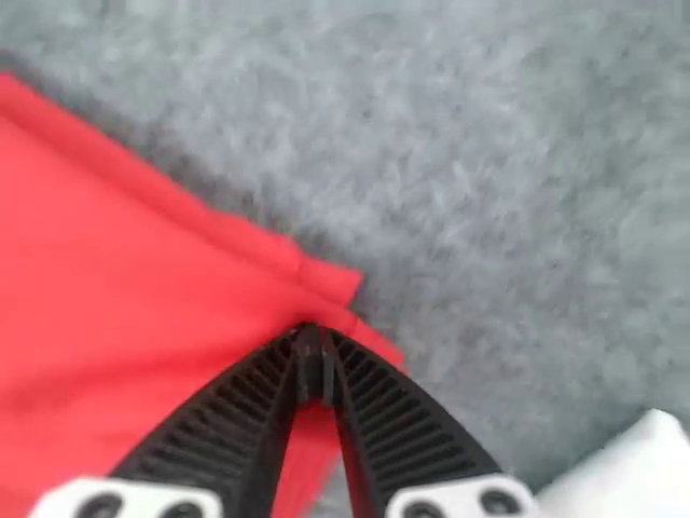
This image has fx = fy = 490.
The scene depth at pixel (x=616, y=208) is 15 cm.
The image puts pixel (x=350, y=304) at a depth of 15 cm.
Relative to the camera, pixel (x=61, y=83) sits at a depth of 13 cm.
